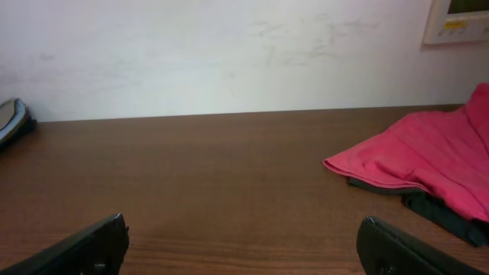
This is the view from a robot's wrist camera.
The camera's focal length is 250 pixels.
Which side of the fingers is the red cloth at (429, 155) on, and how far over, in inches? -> From here, 11.8 in to the right.
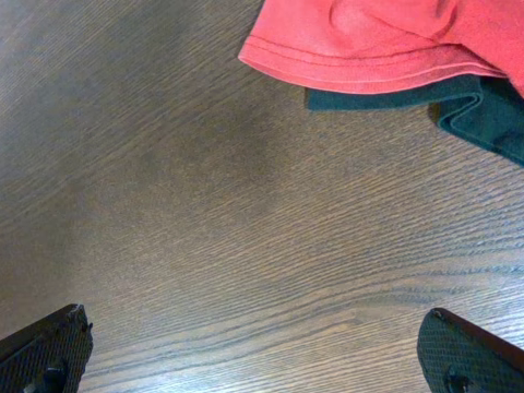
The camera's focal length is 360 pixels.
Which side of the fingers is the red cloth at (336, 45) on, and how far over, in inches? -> From here, 1.9 in to the right.
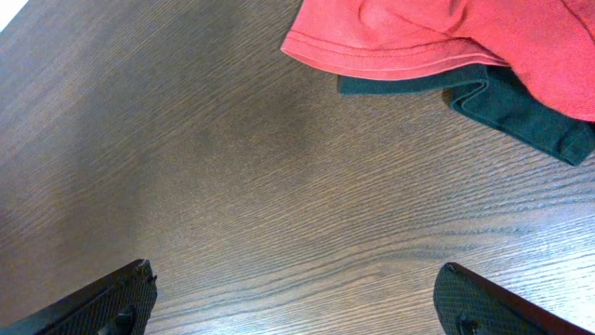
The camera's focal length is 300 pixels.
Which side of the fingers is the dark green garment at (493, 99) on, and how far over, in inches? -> From here, 4.9 in to the right.
